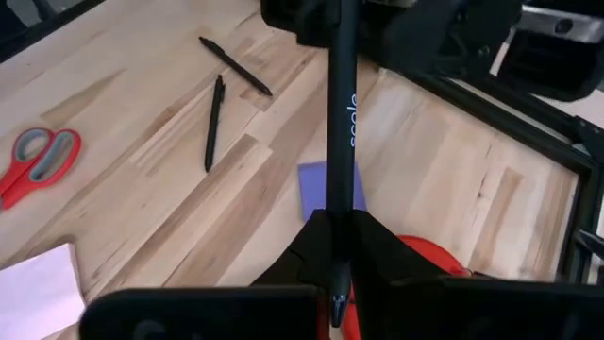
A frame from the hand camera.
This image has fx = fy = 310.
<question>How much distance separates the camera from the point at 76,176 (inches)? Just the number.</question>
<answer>13.6</answer>
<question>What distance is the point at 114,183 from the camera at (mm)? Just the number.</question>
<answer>347</answer>
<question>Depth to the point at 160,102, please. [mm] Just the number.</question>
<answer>399</answer>
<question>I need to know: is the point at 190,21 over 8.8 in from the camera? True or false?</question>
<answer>true</answer>
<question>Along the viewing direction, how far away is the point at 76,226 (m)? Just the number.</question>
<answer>0.322</answer>
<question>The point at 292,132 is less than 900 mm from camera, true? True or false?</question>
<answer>true</answer>
